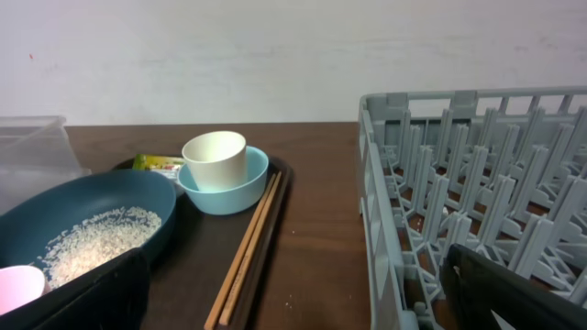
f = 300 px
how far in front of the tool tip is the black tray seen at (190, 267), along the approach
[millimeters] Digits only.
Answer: 166
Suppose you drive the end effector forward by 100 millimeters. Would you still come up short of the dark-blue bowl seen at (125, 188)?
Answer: Yes.
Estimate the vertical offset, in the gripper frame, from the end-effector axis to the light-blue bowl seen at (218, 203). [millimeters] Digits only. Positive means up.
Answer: -119
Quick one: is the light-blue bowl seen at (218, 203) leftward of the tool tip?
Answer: Yes.
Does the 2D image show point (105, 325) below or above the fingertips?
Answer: Below.
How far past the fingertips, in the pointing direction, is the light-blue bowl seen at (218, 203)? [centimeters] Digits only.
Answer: 23
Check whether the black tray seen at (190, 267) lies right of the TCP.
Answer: No.
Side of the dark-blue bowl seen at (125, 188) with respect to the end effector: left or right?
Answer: left
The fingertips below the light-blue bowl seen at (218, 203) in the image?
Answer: Yes.
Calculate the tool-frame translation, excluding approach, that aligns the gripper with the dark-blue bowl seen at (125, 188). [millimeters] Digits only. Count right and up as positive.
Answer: -228, -127
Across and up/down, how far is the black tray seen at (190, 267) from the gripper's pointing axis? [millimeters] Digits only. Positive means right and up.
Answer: -107, -157
